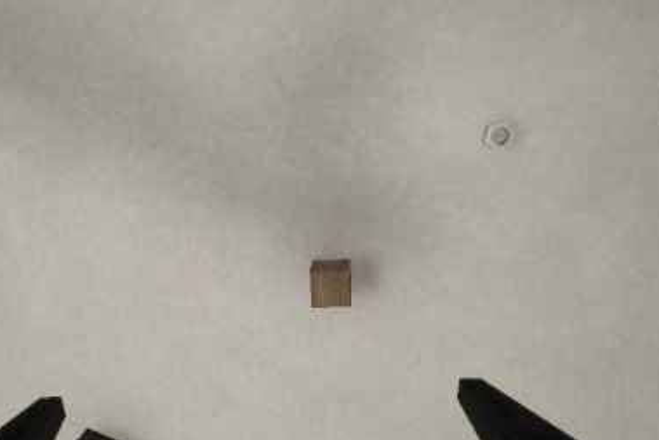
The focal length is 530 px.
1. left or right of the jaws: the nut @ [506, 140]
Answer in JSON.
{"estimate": "right"}
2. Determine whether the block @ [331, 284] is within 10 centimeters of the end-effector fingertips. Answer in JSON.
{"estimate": false}
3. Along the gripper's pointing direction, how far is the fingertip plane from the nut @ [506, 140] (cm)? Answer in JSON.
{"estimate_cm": 23.4}
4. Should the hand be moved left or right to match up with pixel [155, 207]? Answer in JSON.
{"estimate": "left"}
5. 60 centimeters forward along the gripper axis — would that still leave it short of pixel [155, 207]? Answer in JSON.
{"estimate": false}
